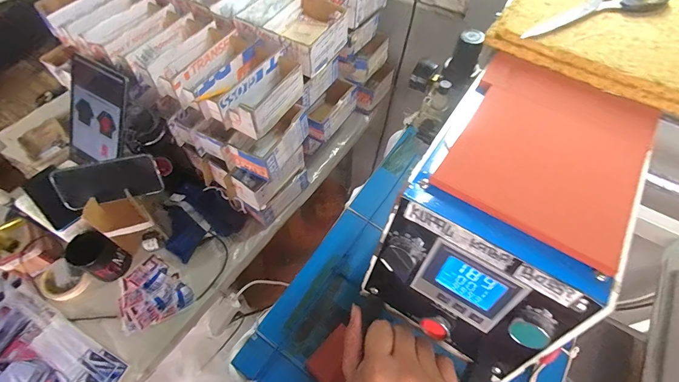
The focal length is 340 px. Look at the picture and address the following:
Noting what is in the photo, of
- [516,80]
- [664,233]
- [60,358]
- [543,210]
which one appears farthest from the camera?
[664,233]

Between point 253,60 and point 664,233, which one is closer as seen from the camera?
point 253,60

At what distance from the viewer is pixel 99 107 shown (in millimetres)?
756

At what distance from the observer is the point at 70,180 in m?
0.652

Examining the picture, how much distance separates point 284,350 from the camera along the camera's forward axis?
513 millimetres

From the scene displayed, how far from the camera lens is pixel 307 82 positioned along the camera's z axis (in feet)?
2.546

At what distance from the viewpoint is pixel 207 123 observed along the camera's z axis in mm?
709

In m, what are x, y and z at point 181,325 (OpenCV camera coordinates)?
(-0.331, 0.283, 0.721)

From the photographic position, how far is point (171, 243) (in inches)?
31.39

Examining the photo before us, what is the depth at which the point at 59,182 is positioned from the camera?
0.644 m

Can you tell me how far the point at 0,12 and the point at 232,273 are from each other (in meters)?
1.368

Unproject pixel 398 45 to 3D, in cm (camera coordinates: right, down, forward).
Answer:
(17.4, -42.8, 101.0)

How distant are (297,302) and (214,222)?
14.42 inches

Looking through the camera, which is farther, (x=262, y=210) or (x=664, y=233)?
(x=664, y=233)

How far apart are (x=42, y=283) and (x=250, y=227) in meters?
0.474

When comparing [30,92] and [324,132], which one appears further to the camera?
[30,92]

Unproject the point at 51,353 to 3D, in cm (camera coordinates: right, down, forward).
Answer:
(-57.8, 32.6, 68.9)

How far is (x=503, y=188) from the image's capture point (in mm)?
278

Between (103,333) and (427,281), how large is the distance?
733mm

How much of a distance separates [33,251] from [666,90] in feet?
3.456

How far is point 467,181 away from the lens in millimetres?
277

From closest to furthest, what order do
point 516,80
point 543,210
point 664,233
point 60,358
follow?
point 543,210, point 516,80, point 60,358, point 664,233

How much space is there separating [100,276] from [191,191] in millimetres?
258
